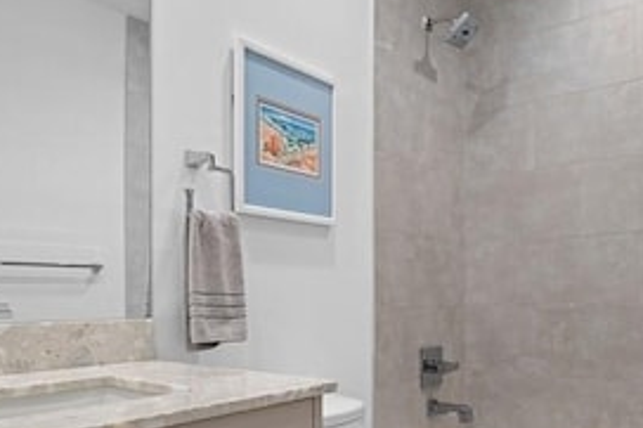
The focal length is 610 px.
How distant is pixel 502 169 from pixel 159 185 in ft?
5.49

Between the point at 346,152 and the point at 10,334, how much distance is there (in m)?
1.30

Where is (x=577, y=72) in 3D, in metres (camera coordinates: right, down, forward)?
(1.09, -0.58, 2.56)

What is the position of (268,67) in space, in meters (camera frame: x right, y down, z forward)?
(-0.16, -0.44, 1.95)

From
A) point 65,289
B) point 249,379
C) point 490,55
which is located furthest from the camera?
point 490,55

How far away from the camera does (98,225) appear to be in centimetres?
149

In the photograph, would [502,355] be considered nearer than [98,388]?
No

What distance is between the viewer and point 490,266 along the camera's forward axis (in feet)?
8.90

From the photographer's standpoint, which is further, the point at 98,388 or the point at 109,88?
the point at 109,88

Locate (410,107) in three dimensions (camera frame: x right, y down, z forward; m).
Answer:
(0.38, -0.43, 2.57)

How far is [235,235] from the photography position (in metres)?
1.69

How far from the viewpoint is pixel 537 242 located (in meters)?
2.58

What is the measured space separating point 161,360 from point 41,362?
0.31 meters

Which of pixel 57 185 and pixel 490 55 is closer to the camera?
pixel 57 185

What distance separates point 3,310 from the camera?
1.29m

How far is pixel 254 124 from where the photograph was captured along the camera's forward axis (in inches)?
74.3

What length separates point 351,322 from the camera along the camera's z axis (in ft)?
7.12

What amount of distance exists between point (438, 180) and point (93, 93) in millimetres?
1584

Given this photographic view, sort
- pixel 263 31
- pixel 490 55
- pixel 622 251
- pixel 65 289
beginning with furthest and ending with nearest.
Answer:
pixel 490 55 > pixel 622 251 > pixel 263 31 > pixel 65 289

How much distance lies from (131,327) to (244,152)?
621 millimetres

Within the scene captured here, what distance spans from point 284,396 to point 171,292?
2.23 feet

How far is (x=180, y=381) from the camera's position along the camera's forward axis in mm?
1201

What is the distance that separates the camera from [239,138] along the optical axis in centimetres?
183
